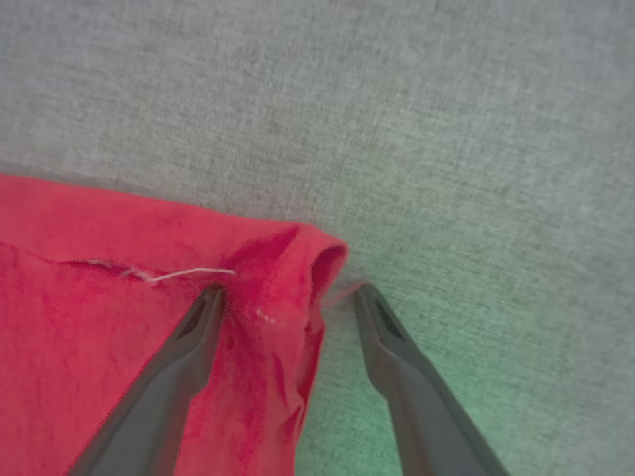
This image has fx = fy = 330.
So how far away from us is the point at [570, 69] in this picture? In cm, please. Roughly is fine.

10 cm.

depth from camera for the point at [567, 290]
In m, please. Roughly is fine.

0.10 m.

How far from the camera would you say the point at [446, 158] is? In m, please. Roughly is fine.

0.10 m.

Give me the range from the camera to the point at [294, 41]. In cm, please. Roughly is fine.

9 cm.

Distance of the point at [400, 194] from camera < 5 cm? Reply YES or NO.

NO.

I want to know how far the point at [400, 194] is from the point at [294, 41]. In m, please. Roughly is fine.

0.05 m.

